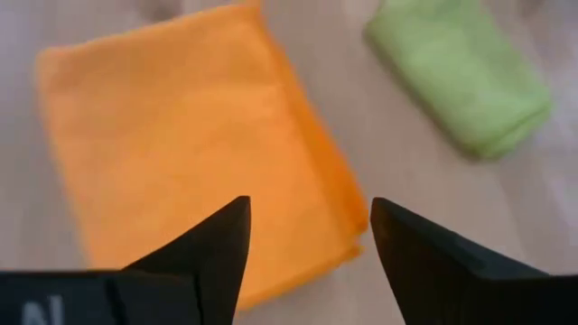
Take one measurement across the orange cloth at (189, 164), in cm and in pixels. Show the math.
True size ≈ 17.2 cm
Edges: (70, 202), (319, 123)
Apparent size = √((319 - 70)² + (202 - 123)²) = 261 px
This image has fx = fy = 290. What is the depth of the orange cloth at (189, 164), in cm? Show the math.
Distance = focal length × true size / apparent size = 290 × 17.2 / 261 = 19.1 cm
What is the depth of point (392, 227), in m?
0.089
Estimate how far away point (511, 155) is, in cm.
24.6
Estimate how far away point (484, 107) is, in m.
0.229
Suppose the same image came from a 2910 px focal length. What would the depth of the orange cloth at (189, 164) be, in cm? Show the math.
Distance = focal length × true size / apparent size = 2910 × 17.2 / 261 = 191.8 cm
